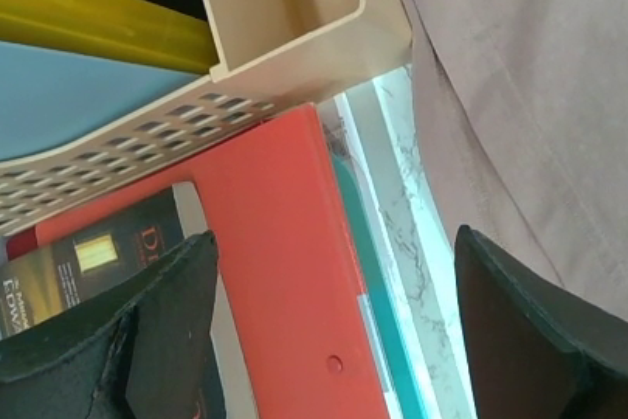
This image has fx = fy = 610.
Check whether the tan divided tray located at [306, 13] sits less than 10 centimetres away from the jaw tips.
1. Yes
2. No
2

